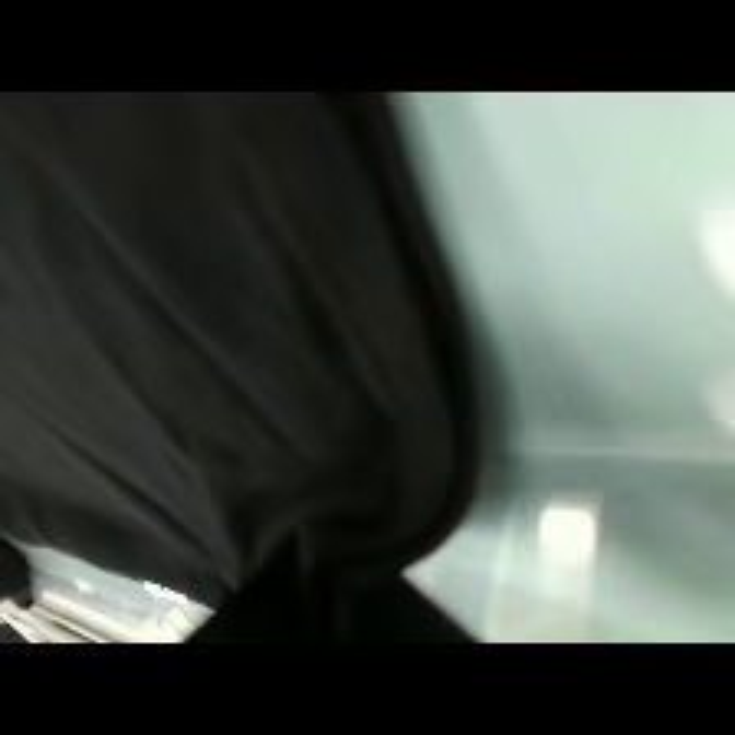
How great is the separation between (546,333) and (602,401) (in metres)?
0.015

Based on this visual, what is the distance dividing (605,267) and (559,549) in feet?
0.241

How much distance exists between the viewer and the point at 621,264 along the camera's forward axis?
10.0 cm

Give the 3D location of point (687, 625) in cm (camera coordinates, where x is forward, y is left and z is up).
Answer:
(15.0, -7.3, -4.3)

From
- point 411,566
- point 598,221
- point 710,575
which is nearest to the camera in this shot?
point 598,221

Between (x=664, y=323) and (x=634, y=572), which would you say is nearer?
(x=664, y=323)

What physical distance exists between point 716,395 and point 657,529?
0.111 feet

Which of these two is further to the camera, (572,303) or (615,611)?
(615,611)

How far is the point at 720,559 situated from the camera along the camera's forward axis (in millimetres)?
133

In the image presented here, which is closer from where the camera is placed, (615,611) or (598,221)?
(598,221)

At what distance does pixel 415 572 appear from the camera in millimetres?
202

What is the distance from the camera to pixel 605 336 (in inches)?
4.35

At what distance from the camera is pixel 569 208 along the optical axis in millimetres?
99

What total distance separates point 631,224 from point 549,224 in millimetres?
11

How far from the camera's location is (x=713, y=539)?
130 mm

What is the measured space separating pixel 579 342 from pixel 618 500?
3.6 centimetres

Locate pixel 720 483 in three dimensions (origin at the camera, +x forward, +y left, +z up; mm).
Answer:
(120, -64, -12)

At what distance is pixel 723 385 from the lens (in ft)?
0.350

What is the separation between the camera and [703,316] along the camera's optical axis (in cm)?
10.0

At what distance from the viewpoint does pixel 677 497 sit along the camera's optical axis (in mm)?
125

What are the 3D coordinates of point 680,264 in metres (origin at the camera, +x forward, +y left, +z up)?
(0.096, -0.046, 0.018)

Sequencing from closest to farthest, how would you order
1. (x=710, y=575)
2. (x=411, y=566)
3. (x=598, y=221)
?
1. (x=598, y=221)
2. (x=710, y=575)
3. (x=411, y=566)
